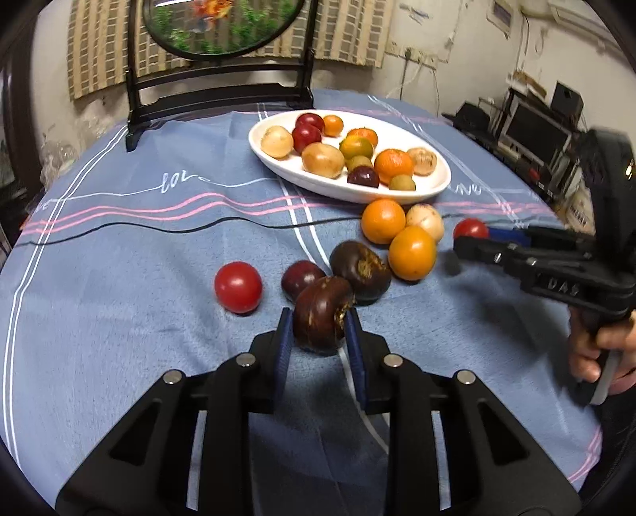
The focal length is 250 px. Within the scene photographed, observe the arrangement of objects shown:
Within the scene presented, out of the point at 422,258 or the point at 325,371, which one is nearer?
the point at 325,371

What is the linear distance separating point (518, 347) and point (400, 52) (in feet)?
4.337

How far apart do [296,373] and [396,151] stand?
23.3cm

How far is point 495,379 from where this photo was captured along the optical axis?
0.403 feet

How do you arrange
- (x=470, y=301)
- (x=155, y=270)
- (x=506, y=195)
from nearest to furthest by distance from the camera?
(x=155, y=270)
(x=470, y=301)
(x=506, y=195)

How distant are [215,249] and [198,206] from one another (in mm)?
54

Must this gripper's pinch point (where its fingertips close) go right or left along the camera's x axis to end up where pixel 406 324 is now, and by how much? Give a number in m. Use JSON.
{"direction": "right", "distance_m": 0.061}

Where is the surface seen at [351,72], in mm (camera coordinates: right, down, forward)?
(157, -850, 921)

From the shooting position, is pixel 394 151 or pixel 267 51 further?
pixel 267 51

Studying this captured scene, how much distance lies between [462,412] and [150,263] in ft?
0.658

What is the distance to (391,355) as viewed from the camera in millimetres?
77

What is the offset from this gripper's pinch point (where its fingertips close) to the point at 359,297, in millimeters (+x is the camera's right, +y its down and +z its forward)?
(27, -6, 20)

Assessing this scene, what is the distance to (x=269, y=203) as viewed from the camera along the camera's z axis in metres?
0.219

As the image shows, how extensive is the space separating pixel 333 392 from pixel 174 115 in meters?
0.553

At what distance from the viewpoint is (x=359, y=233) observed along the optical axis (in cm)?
21.0

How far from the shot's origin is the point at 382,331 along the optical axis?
0.496ft

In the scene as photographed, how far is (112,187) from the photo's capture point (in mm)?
214

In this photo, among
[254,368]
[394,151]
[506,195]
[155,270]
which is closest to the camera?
[254,368]

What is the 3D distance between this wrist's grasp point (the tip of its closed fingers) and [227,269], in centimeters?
6.0

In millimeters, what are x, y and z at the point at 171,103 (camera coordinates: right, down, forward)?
(-275, -279, 337)

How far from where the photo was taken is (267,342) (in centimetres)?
9.1

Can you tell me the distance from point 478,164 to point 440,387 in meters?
0.468

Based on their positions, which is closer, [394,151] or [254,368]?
[254,368]

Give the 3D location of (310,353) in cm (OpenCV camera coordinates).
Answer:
(-0.5, 6.0, 13.4)

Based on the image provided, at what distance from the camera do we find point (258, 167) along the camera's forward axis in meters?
0.262

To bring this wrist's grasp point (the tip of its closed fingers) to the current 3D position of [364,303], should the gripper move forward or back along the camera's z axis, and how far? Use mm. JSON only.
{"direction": "forward", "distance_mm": 34}

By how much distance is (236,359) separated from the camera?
76 mm
